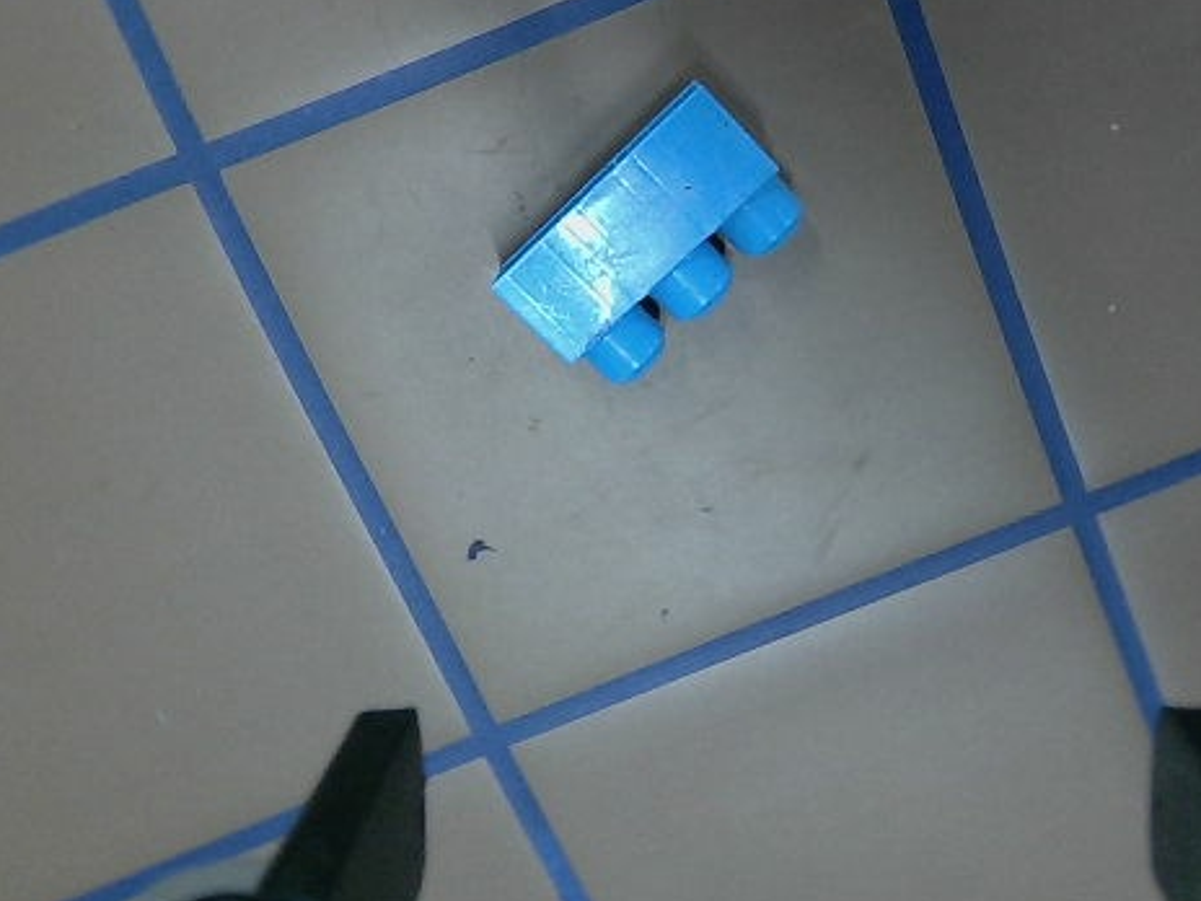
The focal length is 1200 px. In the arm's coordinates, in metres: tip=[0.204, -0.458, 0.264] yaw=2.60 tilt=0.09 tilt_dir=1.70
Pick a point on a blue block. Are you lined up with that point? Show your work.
Blue block: at (689, 179)
Going straight down, the gripper lands at: (697, 323)
Gap right in the image ≈ -0.003 m
Gap up in the image ≈ 0.053 m
Image right, in the arm's axes = (cos(yaw), sin(yaw)) = (cos(2.60), sin(2.60)) = (-0.857, 0.516)
Image up, in the arm's axes = (-sin(yaw), cos(yaw)) = (-0.516, -0.857)
Move = gap right · image right + gap up · image up = -0.003 · (-0.857, 0.516) + 0.053 · (-0.516, -0.857) = (-0.025, -0.047) m
Target = tip + move = (0.204, -0.458) + (-0.025, -0.047) = (0.179, -0.505) m
Length of the move = √((-0.025)² + (-0.047)²) = 0.053 m
Lined up (within 0.02 m)? 0.053 ≥ 0.02, so no
